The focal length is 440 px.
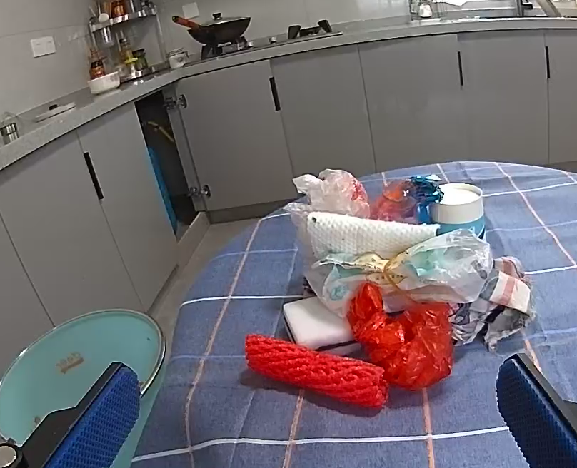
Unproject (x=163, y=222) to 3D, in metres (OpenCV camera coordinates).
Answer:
(-0.478, -0.043, 1.637)

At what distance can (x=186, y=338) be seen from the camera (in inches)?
15.64

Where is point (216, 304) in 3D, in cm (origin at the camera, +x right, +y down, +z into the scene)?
(-7.3, 7.1, 44.3)

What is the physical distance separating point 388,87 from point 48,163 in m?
1.369

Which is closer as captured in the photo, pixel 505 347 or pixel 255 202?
pixel 505 347

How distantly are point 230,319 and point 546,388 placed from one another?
0.354 m

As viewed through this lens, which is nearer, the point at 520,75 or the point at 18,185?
the point at 18,185

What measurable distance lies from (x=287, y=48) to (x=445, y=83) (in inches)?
27.11

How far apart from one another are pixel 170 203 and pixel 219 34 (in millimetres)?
831

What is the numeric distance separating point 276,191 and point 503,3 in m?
1.643

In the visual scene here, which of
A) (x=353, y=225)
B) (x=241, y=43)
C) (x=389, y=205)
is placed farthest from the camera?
(x=241, y=43)

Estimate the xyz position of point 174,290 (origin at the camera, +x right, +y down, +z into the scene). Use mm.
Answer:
(-441, 215, 1657)

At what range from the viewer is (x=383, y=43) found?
168.9 centimetres

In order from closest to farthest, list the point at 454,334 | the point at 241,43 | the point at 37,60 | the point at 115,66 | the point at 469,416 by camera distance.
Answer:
1. the point at 469,416
2. the point at 454,334
3. the point at 37,60
4. the point at 241,43
5. the point at 115,66

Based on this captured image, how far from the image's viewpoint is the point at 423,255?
290 mm

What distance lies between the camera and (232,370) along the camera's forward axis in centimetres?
34.7

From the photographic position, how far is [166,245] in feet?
5.417

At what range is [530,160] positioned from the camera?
183.3 cm

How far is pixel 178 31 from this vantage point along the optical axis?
225.1 cm

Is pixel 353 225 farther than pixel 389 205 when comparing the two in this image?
No

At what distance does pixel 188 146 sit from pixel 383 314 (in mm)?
1825

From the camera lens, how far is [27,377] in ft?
1.477

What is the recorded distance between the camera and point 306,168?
1.993 m
